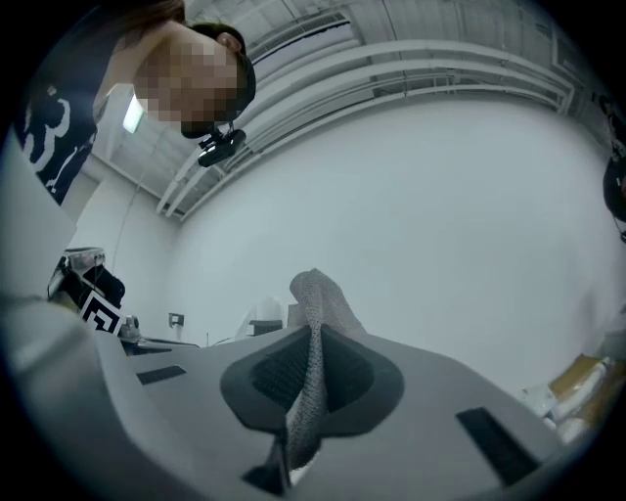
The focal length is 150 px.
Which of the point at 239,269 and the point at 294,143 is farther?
the point at 294,143

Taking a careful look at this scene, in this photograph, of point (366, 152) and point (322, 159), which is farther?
point (322, 159)

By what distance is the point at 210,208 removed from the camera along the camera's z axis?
4.915ft

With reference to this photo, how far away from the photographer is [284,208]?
2.897 ft

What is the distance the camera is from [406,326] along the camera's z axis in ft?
1.32

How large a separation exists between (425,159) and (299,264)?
82.8 cm

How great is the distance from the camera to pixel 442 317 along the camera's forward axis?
0.36 metres

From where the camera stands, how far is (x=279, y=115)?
3.255 ft

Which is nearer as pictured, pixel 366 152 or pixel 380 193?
pixel 380 193

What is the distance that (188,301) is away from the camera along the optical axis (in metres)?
1.09

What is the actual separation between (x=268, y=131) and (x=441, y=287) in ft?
5.40

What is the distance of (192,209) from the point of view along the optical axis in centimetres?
181.7

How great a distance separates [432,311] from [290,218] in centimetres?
77.4

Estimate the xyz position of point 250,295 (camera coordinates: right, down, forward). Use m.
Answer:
(-0.350, 0.244, 0.754)

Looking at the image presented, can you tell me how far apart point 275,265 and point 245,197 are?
0.79 m

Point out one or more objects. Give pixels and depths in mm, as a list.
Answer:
- cloth (315, 354): 92 mm

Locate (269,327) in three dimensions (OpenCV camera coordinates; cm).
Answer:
(-19.1, 32.4, 56.7)

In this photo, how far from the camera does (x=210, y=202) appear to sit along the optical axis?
5.223 ft
